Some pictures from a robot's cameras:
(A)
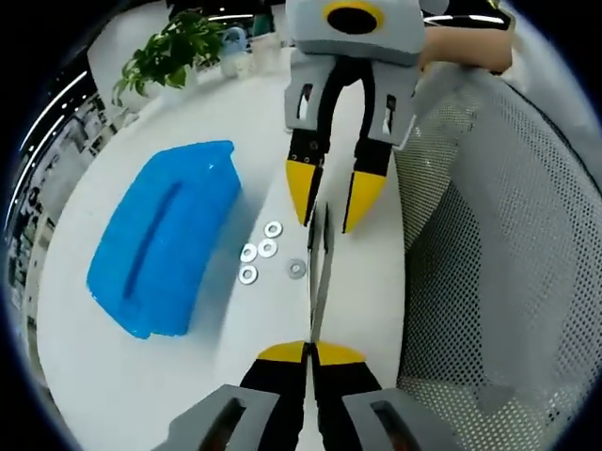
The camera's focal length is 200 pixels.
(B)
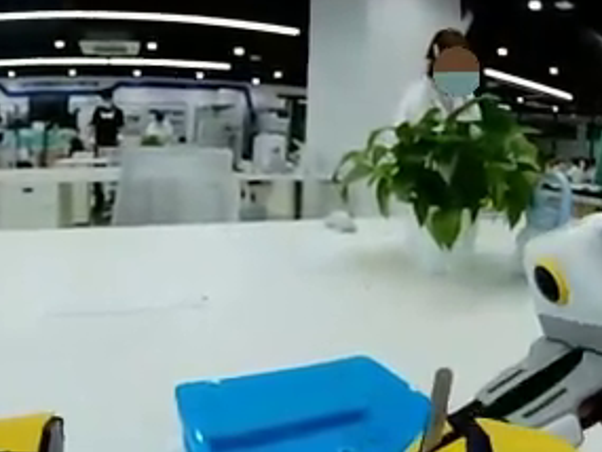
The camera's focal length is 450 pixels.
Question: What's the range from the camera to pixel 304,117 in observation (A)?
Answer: Around 111 millimetres.

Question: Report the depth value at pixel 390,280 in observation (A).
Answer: Around 139 millimetres.

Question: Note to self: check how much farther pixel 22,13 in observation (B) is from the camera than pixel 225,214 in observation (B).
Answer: Around 1972 millimetres.

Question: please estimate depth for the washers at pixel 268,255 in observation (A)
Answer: Around 154 millimetres.

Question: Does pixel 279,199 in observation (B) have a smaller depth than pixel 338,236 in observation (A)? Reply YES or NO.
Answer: NO.

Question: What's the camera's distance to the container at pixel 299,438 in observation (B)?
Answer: Around 326 millimetres.

